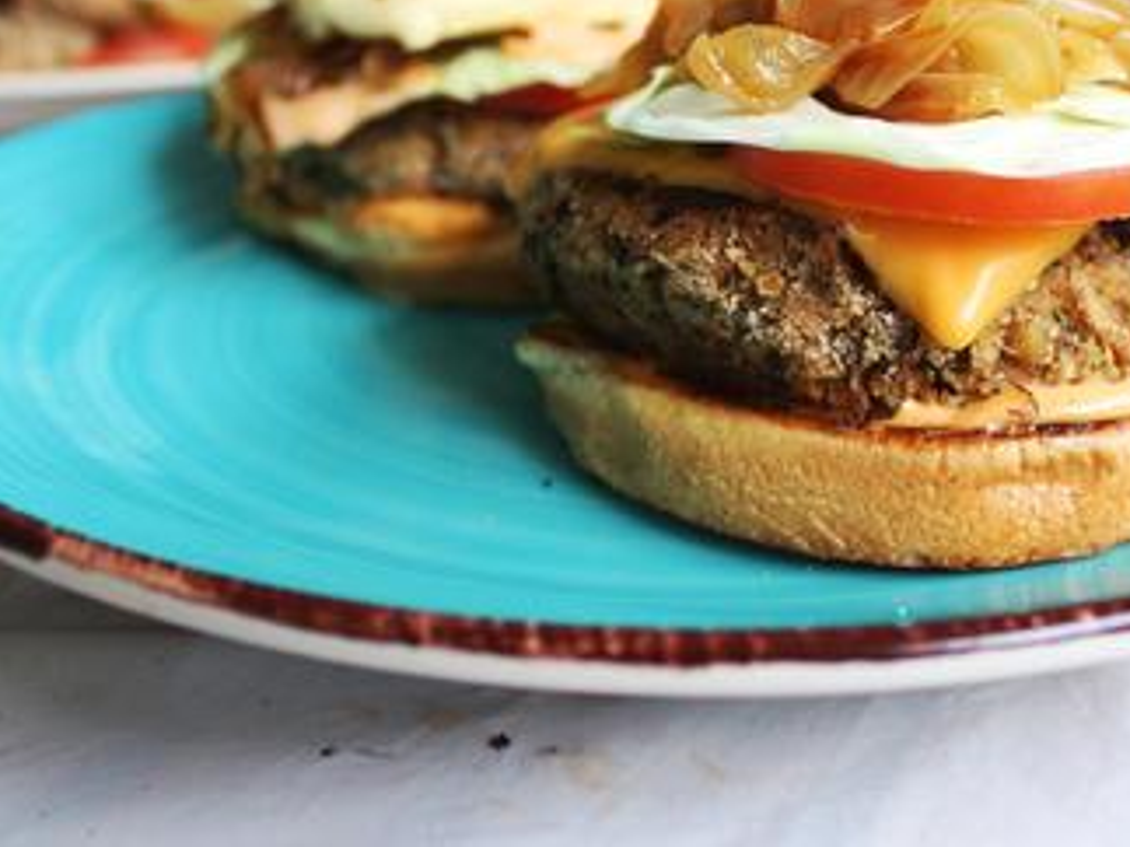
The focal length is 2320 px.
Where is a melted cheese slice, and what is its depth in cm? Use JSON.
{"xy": [883, 243], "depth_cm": 33.1}
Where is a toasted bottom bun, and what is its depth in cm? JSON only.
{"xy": [890, 470], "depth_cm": 33.0}
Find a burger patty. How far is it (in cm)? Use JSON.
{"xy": [837, 316], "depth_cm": 33.4}
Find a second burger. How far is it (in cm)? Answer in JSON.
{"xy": [449, 40], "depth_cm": 46.2}
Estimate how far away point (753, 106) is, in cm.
34.1
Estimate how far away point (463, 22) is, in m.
0.45
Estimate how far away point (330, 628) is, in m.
0.28
